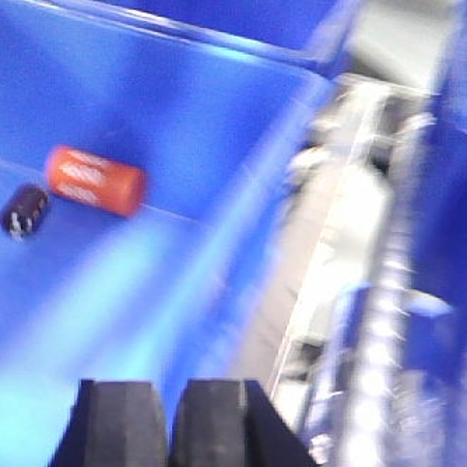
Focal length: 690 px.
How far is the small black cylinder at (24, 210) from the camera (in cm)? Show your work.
True size ~ 3.0 cm
Edge pixels: (10, 200), (39, 221)
Size in the image = sqrt((39 - 10)**2 + (221 - 200)**2) = 36 px
Distance from the camera = focal length * true size / size in the image = 690 * 3.0 / 36 = 57.5 cm
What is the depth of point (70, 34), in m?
0.582
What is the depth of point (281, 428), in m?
0.097
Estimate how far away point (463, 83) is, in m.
0.550
